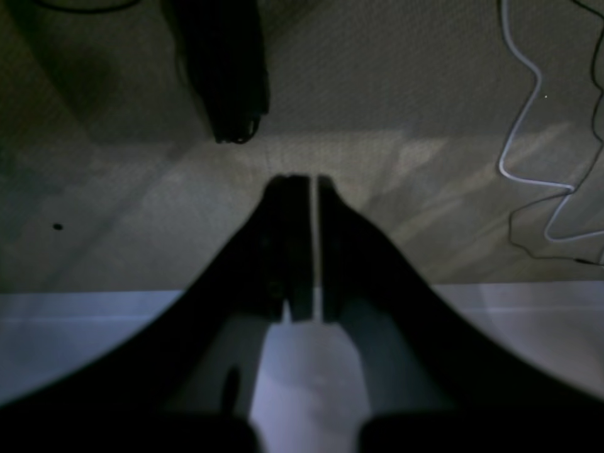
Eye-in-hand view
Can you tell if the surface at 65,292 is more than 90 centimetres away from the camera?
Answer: Yep.
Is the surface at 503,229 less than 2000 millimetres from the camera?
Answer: Yep.
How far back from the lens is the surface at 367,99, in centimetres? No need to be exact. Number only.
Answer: 64
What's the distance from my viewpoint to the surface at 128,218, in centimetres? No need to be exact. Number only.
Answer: 88
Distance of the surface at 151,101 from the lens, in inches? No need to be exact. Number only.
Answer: 25
